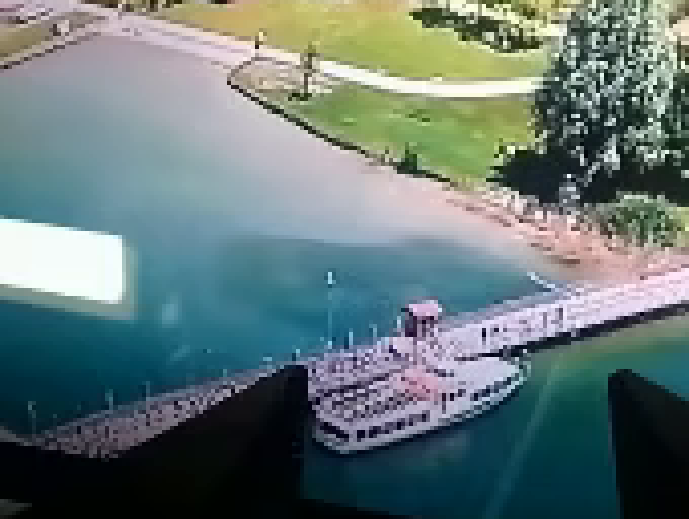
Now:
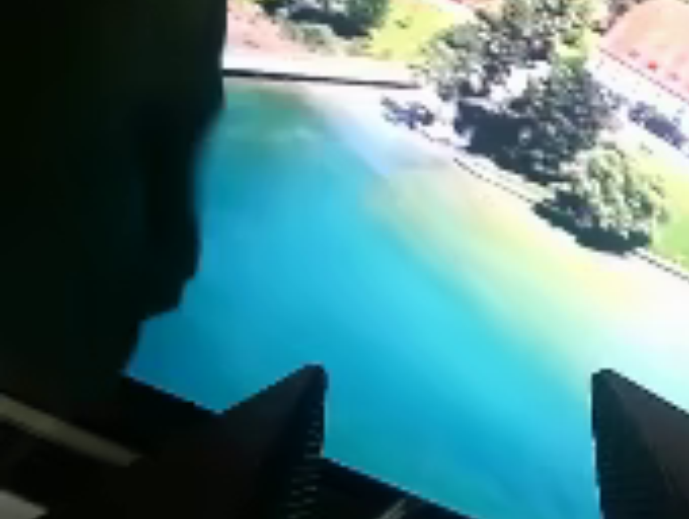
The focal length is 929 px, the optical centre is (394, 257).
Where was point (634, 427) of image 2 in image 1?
on the gripper
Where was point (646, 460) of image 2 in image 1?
on the gripper
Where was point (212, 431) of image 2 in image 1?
on the gripper
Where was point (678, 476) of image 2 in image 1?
on the gripper
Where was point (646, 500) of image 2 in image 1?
on the gripper
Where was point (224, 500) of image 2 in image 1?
on the gripper
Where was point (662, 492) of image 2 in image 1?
on the gripper
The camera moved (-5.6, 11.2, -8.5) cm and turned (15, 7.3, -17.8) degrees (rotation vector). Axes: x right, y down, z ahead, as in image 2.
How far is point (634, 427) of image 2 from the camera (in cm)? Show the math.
In image 1: it moves with the camera, so can't triangulate
Estimated depth ≈ 13.9 cm
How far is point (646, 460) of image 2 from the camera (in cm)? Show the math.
In image 1: it moves with the camera, so can't triangulate
Estimated depth ≈ 13.4 cm
